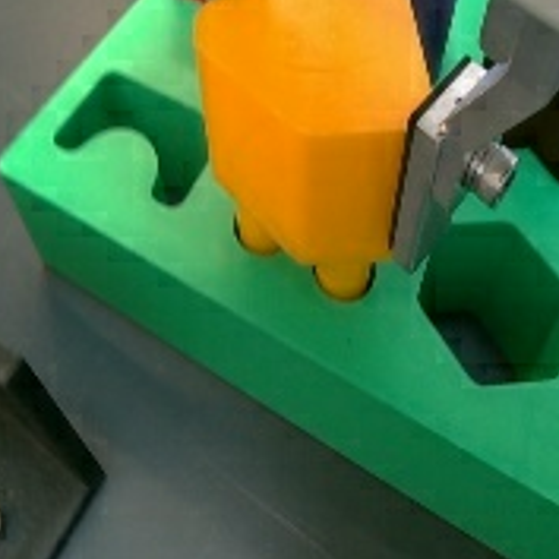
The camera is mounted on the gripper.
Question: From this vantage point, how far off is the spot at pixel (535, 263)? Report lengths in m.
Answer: About 0.176 m

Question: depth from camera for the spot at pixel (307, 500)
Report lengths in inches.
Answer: About 7.4 in

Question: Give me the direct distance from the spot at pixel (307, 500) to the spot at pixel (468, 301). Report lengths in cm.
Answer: About 9.3 cm

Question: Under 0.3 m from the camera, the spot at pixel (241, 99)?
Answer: Yep

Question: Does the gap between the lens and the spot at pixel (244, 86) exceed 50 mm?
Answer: Yep

